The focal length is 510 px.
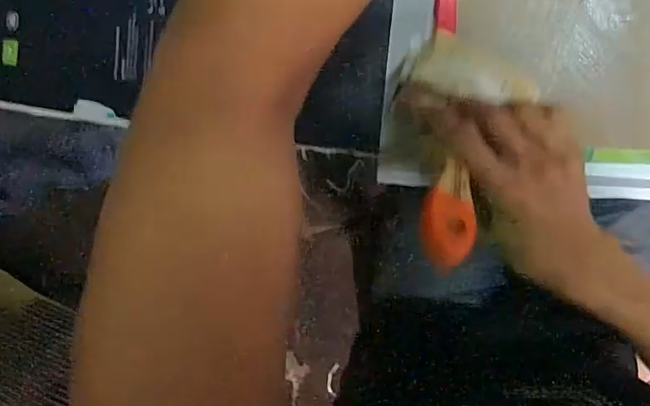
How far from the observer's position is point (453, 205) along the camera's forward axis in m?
0.246

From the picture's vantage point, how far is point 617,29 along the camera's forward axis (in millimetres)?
333

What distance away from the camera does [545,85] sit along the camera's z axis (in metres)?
0.357

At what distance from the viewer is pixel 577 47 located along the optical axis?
343mm
